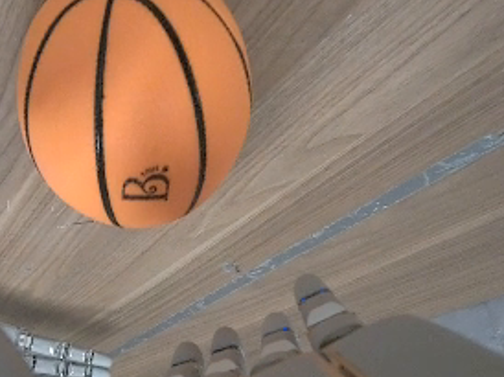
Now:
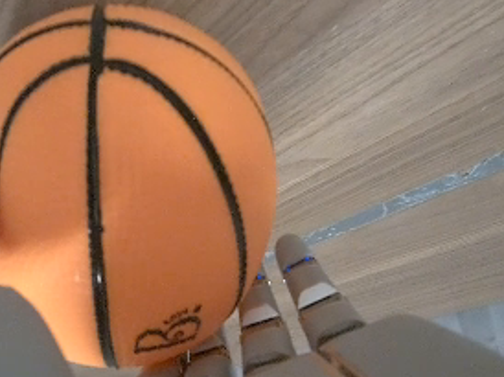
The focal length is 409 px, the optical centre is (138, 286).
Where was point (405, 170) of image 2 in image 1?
[439, 136]
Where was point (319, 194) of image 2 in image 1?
[358, 168]
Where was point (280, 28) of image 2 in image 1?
[302, 23]
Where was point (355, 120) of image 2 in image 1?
[382, 94]
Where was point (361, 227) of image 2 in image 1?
[405, 198]
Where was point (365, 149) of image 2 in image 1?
[395, 121]
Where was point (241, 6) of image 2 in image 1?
[267, 10]
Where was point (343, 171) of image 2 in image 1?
[378, 144]
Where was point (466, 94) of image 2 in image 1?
[484, 57]
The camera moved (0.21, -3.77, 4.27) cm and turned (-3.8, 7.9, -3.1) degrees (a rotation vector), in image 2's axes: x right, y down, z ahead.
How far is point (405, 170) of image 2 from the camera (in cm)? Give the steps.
In image 1: (439, 136)
Lens distortion: small, but non-square pixels can throw off triangulation
Depth ≈ 27.4 cm
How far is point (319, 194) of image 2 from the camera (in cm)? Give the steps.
In image 1: (358, 168)
Lens distortion: small, but non-square pixels can throw off triangulation
Depth ≈ 29.6 cm
